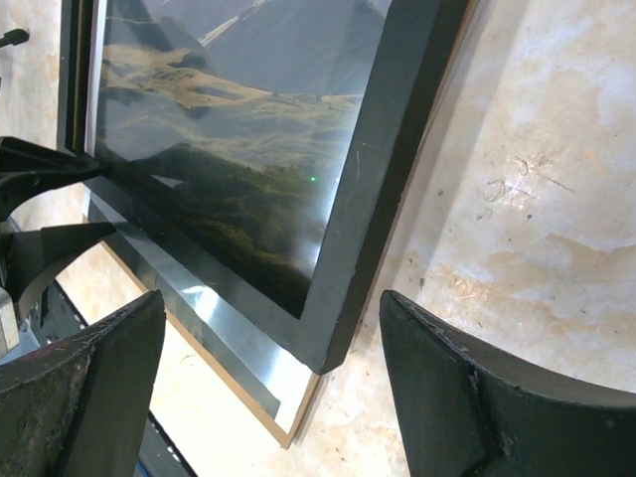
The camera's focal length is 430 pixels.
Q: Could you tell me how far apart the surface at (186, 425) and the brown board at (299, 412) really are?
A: 5.7in
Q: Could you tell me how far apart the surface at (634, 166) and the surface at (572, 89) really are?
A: 1.3in
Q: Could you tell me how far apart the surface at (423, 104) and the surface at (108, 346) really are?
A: 5.8in
